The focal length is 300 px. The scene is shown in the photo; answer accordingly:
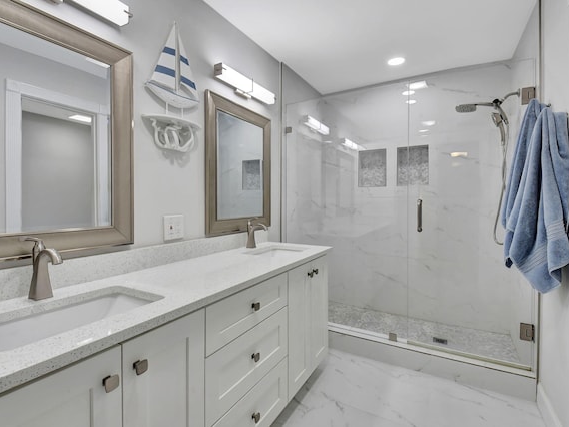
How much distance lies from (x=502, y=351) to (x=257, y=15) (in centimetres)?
284

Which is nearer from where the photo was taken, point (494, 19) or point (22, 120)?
point (22, 120)

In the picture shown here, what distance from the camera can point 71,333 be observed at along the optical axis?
734 millimetres

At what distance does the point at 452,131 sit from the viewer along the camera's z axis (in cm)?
245

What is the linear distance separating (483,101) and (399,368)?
2.14 metres

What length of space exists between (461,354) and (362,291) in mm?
1006

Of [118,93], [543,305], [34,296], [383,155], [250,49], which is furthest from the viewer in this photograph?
[383,155]

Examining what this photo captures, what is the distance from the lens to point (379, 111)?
2.73 metres

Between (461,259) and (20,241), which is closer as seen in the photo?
(20,241)

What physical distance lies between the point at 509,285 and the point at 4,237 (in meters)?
3.01

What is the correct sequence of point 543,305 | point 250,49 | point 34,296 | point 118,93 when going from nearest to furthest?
point 34,296 < point 118,93 < point 543,305 < point 250,49

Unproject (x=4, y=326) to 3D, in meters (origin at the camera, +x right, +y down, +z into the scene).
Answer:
(-0.81, 0.32, 0.87)

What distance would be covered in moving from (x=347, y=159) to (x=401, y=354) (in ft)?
5.61

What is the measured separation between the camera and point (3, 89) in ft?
3.24

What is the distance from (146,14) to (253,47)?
0.98 m

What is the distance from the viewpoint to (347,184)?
9.42 ft

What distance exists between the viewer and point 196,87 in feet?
5.73

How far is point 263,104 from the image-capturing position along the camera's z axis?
2.38m

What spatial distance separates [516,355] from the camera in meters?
2.04

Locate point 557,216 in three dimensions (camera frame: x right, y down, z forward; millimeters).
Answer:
(1179, 11, 1281)

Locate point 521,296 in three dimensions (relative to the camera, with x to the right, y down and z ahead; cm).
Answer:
(165, 57, 206)

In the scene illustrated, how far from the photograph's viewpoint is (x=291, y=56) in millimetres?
2463
